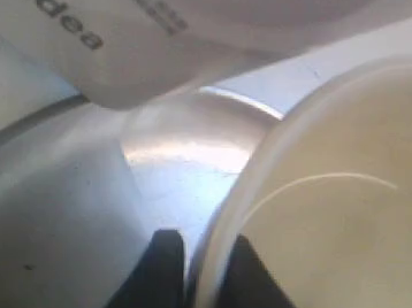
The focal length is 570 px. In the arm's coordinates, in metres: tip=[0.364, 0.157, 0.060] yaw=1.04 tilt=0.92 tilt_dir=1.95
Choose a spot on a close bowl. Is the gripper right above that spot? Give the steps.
Close bowl: at (387, 254)
Going straight down, the gripper lands at: (89, 287)
Offset right in the image ≈ 0.067 m
Offset up in the image ≈ 0.010 m
Image right, in the arm's axes = (cos(yaw), sin(yaw)) = (cos(1.04), sin(1.04)) = (0.506, 0.862)
Image up, in the arm's axes = (-sin(yaw), cos(yaw)) = (-0.862, 0.506)
Move = offset right * image right + offset up * image up = 0.067 * (0.506, 0.862) + 0.010 * (-0.862, 0.506) = (0.025, 0.063) m
New position = tip + move = (0.364, 0.157) + (0.025, 0.063) = (0.389, 0.220) m
Distance to move = sqrt(0.025^2 + 0.063^2) = 0.068 m
Lined up (within 0.02 m)? 0.068 >= 0.02, so no
